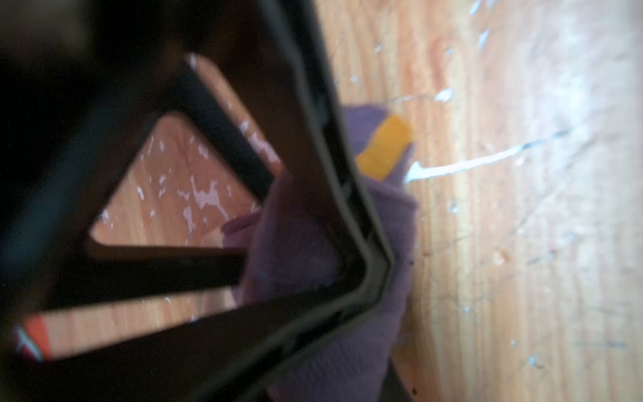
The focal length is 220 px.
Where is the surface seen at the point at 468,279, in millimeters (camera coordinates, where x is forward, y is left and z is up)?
(76, -48, -27)

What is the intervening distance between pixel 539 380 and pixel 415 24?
113mm

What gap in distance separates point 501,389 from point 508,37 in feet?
0.340

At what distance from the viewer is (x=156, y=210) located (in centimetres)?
16.8

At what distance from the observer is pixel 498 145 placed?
0.221 ft

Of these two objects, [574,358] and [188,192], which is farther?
[188,192]

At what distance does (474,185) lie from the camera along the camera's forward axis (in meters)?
0.072

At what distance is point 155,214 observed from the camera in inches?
6.69

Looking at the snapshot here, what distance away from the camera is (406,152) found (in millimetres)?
78

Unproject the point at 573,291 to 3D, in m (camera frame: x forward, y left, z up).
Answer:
(0.064, -0.070, -0.026)

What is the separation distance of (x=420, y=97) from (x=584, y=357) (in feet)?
0.284

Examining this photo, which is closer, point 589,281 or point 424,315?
point 589,281

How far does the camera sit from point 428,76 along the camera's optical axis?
73mm

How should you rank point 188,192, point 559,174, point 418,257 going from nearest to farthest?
point 559,174
point 418,257
point 188,192

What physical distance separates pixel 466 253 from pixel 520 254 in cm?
1.4

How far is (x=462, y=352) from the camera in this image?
0.081 metres

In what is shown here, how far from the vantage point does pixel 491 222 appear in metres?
0.071
